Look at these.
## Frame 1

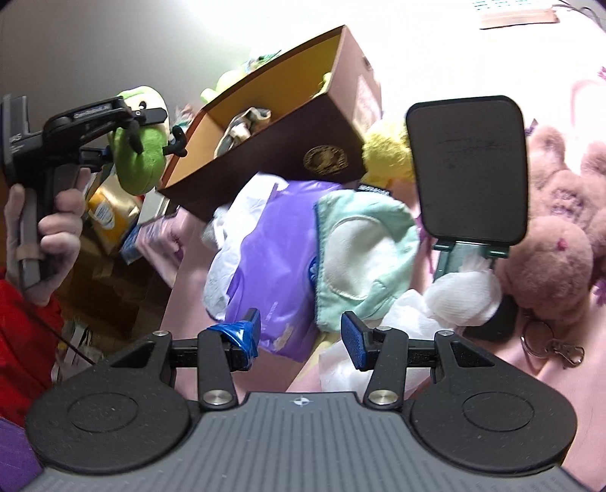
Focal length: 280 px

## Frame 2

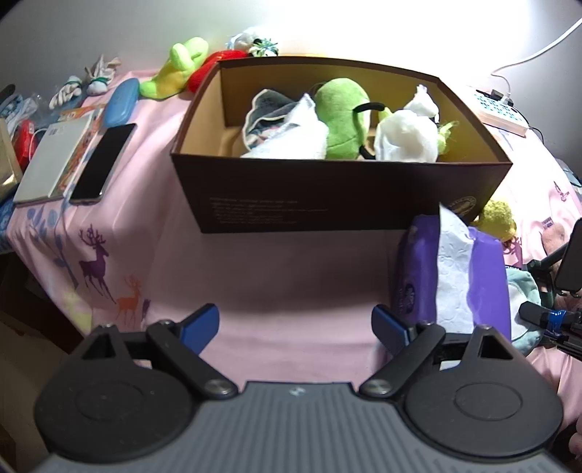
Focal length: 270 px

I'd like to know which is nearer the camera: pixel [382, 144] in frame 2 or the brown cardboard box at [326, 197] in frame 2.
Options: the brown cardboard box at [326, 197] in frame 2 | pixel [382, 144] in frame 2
the brown cardboard box at [326, 197] in frame 2
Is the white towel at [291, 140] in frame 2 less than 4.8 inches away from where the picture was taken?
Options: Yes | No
No
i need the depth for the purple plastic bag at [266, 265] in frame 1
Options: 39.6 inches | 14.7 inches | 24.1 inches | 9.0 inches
9.0 inches
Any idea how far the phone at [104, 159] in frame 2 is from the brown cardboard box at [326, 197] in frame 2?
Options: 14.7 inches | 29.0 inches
14.7 inches
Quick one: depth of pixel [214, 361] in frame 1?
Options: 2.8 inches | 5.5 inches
2.8 inches
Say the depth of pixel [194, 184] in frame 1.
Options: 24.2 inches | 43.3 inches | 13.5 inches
13.5 inches
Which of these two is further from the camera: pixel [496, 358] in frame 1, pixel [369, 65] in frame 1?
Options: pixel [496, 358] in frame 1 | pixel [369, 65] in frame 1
pixel [369, 65] in frame 1
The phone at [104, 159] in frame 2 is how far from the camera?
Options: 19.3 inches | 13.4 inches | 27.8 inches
13.4 inches
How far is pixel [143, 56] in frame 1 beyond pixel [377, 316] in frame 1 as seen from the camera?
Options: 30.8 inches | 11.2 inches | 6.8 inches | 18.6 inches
18.6 inches
